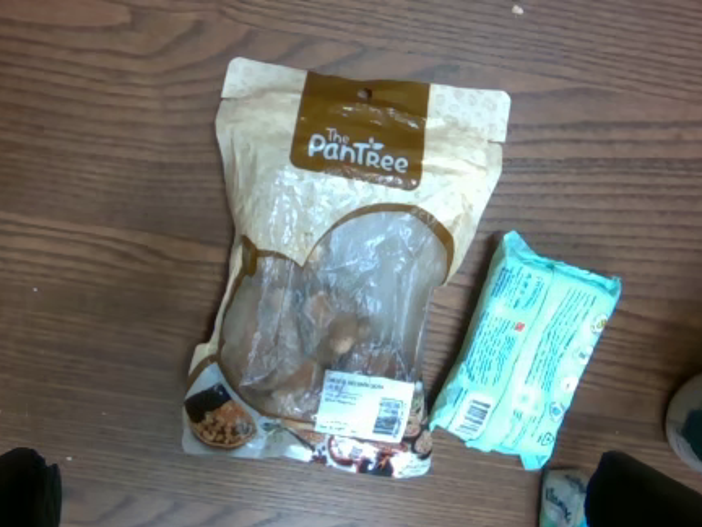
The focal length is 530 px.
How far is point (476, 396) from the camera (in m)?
0.301
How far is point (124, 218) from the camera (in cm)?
30.8
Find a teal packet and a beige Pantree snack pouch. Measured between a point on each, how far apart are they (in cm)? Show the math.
Teal packet: pixel (548, 301), depth: about 29.2 cm
Beige Pantree snack pouch: pixel (363, 160), depth: about 28.0 cm
Offset across the image: about 12.9 cm
Depth offset = 29.2 - 28.0 = 1.2 cm
Straight-line distance = sqrt(offset across the image^2 + depth offset^2) = sqrt(12.9^2 + 1.2^2) = 13.0 cm
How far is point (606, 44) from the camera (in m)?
0.306
